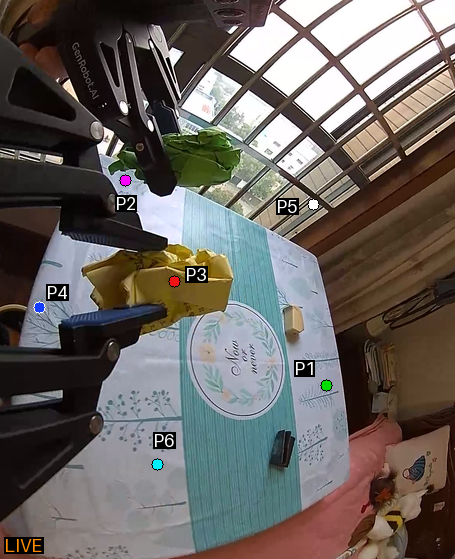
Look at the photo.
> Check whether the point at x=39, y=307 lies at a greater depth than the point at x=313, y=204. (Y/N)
N
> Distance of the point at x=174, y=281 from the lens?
about 4.6 inches
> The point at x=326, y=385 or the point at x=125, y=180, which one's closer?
the point at x=125, y=180
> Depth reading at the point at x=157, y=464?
about 9.8 inches
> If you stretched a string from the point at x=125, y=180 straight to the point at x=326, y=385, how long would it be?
about 25.7 inches
